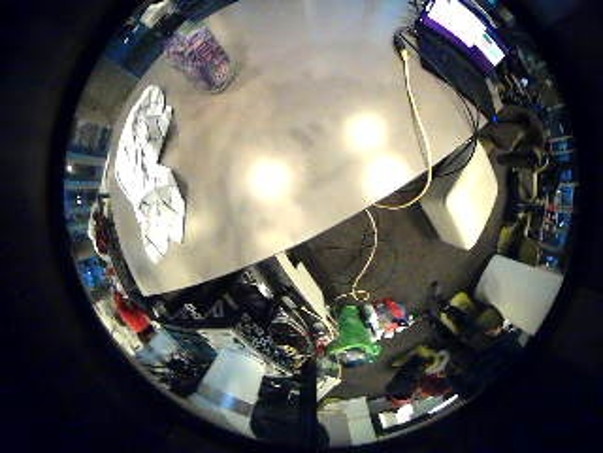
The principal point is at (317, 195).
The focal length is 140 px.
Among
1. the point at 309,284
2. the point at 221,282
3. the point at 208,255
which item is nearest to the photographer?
the point at 208,255

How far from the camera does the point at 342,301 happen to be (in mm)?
899

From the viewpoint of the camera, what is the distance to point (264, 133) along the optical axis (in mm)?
209

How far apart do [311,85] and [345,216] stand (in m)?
0.227

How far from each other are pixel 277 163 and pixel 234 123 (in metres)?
0.111

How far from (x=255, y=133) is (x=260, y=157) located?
0.142 feet

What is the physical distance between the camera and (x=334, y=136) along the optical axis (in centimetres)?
21.2

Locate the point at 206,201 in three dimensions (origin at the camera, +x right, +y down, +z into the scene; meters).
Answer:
(-0.202, 0.021, 0.205)

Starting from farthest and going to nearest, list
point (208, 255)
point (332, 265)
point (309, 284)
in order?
point (332, 265), point (309, 284), point (208, 255)

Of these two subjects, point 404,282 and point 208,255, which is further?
point 404,282

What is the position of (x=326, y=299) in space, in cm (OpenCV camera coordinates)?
(4.3, 81.3, 88.3)

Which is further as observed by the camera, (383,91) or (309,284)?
(309,284)

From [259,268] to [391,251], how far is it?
0.882 metres

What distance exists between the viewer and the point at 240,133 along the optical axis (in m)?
0.207

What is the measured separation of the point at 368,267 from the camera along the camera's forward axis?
91.5 centimetres

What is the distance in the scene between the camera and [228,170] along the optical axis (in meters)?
0.207

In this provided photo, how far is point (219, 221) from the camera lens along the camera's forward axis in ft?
0.677

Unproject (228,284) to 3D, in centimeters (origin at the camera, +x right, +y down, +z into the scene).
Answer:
(-34.0, 34.9, 39.9)

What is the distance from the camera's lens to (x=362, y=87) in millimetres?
215

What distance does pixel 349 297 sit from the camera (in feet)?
2.969

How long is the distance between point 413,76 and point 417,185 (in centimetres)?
86.7

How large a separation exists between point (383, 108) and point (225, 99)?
0.293 meters

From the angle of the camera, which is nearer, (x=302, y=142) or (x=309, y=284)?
(x=302, y=142)
